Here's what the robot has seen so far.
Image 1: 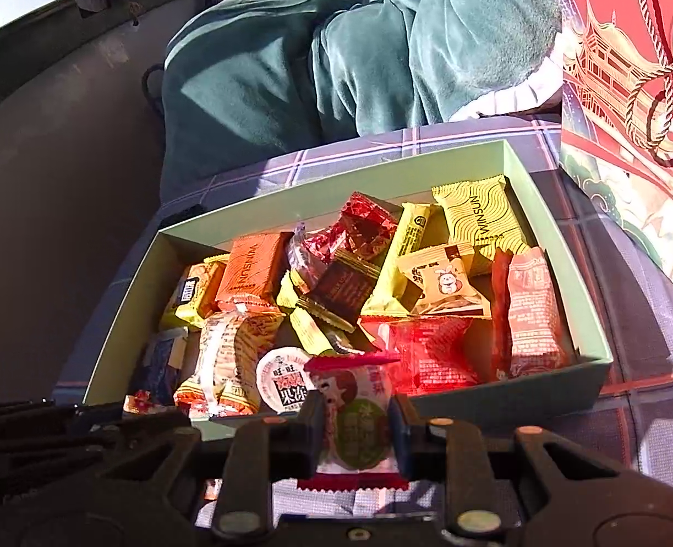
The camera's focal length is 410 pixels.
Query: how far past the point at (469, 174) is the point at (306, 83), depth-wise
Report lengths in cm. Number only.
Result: 26.7
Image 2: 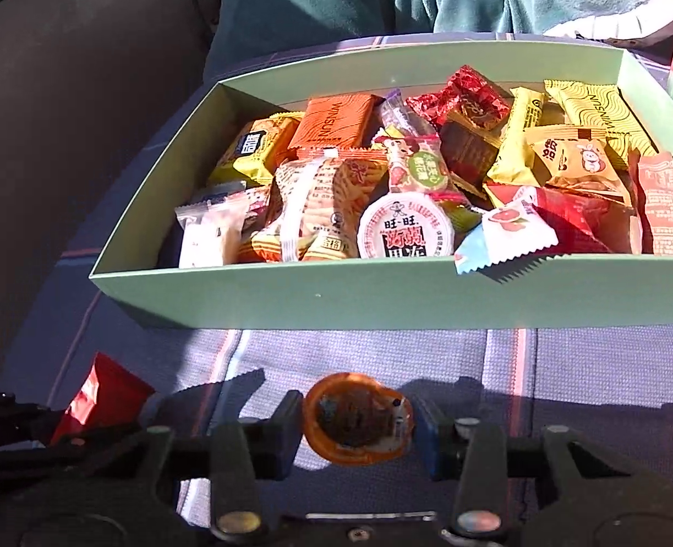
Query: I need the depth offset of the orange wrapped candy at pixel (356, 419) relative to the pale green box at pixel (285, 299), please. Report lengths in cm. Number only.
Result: -7.0
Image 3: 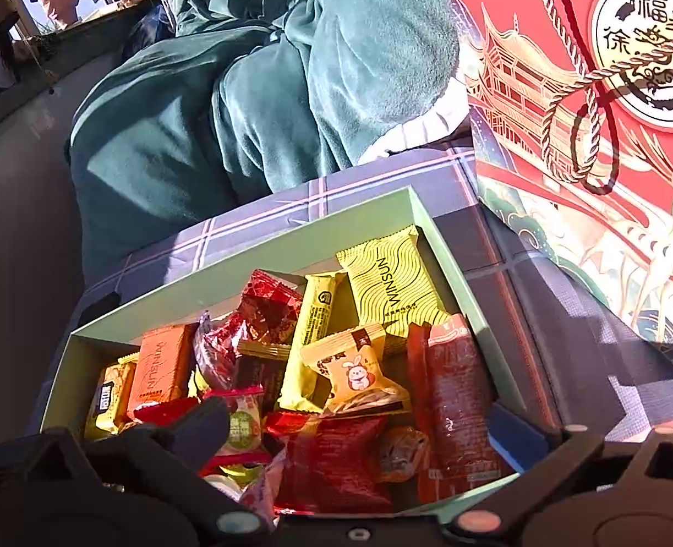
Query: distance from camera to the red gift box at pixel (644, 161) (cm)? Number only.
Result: 16.1
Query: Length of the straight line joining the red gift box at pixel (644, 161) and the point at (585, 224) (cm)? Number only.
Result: 7.5
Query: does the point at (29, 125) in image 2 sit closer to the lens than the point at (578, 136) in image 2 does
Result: no
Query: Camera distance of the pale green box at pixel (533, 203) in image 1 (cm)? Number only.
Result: 29.2
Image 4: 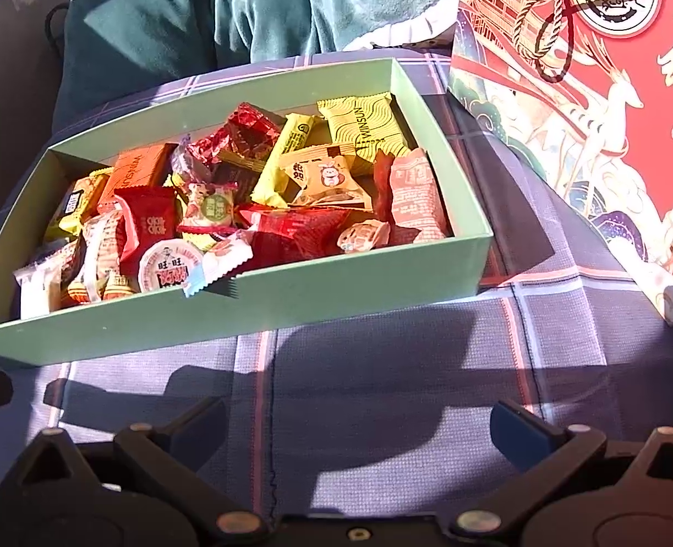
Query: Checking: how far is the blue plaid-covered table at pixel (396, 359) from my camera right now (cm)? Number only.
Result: 23.1
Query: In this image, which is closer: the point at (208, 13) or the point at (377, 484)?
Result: point at (377, 484)
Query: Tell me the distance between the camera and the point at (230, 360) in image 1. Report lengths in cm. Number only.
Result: 28.7
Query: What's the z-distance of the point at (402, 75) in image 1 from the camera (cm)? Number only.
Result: 55.4
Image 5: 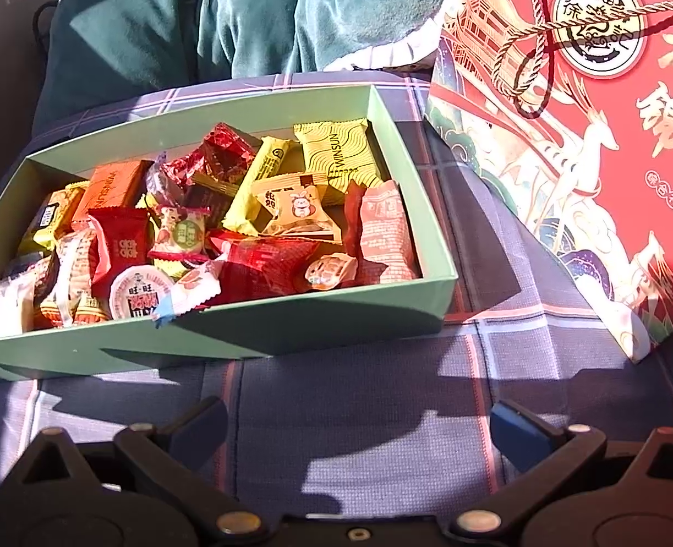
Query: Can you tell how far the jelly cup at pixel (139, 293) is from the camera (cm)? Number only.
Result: 24.7
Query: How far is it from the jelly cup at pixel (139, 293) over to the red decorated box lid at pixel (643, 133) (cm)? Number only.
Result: 33.4
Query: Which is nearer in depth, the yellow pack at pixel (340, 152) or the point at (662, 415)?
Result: point at (662, 415)
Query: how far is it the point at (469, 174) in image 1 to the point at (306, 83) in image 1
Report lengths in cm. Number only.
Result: 38.9
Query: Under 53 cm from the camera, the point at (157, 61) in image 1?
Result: no
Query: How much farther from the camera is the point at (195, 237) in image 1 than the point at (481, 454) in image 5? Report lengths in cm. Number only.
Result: 23.2
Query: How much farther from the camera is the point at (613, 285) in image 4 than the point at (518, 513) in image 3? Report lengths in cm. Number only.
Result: 19.0
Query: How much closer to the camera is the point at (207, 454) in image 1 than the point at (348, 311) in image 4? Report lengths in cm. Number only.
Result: 15.8
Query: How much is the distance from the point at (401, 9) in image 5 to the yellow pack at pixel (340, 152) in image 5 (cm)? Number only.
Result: 21.3
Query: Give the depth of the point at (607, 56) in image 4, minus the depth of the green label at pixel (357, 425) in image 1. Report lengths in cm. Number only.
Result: 6.9
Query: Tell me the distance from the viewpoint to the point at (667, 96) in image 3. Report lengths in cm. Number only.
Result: 12.8
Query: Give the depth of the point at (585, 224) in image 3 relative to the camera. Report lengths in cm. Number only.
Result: 23.2
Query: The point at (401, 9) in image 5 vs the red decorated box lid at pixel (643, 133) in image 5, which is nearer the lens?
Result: red decorated box lid at pixel (643, 133) in image 5
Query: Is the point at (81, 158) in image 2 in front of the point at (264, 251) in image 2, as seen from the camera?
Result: no
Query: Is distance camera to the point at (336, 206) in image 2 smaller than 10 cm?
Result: no
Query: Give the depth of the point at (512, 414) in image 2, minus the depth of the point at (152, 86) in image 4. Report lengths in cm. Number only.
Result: -35.7
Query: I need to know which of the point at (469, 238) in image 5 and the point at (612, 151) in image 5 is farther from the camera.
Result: point at (469, 238) in image 5
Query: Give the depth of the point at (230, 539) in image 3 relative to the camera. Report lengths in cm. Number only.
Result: 5.0
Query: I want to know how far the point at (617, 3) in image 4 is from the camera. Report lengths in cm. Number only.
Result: 16.9
